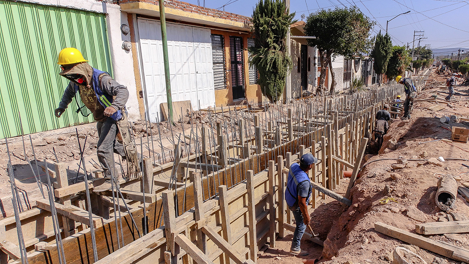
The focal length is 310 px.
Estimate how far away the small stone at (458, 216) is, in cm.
397.3
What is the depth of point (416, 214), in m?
4.176
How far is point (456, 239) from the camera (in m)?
3.615
